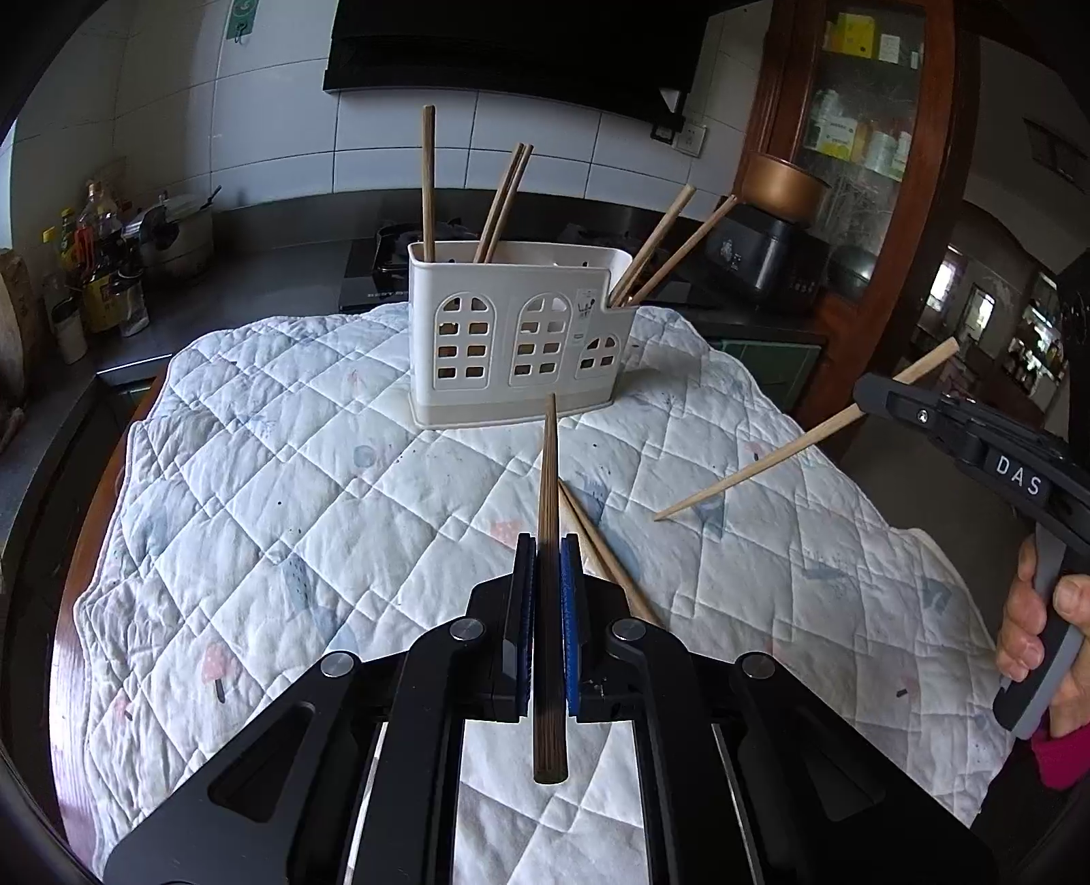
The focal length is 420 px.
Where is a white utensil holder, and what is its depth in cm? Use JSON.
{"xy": [524, 327], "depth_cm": 31.9}
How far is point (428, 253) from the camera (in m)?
0.257
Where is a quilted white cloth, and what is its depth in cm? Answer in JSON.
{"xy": [289, 521], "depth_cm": 25.3}
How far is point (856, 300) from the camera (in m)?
0.875
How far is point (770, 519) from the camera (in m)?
0.331
